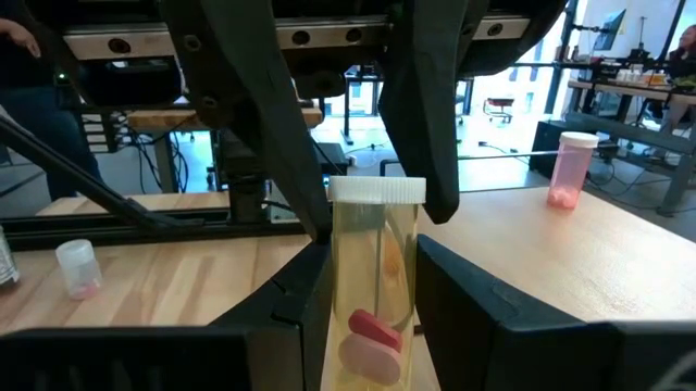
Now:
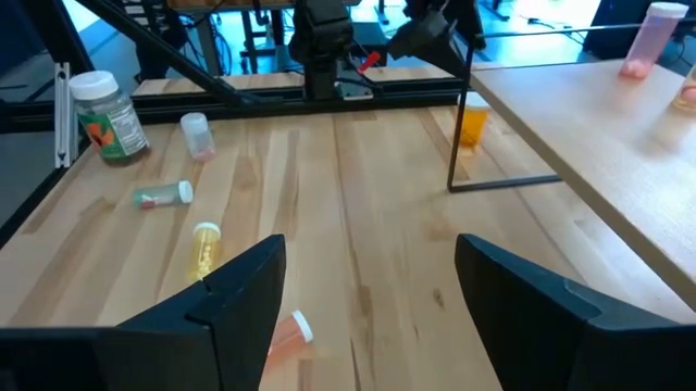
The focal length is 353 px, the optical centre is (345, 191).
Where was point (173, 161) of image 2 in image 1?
[42, 299]
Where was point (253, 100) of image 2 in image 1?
[167, 223]
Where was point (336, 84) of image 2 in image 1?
[264, 206]
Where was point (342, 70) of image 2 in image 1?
[269, 192]
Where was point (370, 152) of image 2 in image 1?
hidden
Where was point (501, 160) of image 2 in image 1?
hidden
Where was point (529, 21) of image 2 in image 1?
[479, 144]
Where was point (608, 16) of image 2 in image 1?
[545, 143]
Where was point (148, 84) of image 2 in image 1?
[61, 202]
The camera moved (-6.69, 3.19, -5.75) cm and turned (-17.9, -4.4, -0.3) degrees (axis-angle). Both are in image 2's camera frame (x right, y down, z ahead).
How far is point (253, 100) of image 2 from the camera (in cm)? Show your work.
Match in image 1: (167, 223)
Lens distortion: small
Corrected for the turn = (167, 223) rotated by (17.9, 4.4, 0.3) degrees = (197, 111)
Disparity in x = 197 - 253 = -56 px
Pixels from centre = 197 - 345 = -148 px
Depth = (focal length · move right - pixels from centre · move ahead) / disparity = (353 · (-6.69) - (-148) · (-5.75)) / (-56) = (-2361.57 - 851) / (-56) = -3212.57 / (-56) = 57.4 cm
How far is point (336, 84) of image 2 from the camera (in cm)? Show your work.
Match in image 1: (264, 206)
Lens distortion: small
Corrected for the turn = (264, 206) rotated by (17.9, 4.4, 0.3) degrees = (290, 94)
Disparity in x = 290 - 336 = -46 px
Pixels from centre = 290 - 345 = -55 px
Depth = (focal length · move right - pixels from centre · move ahead) / disparity = (353 · (-6.69) - (-55) · (-5.75)) / (-46) = (-2361.57 - 316.25) / (-46) = -2677.82 / (-46) = 58.2 cm
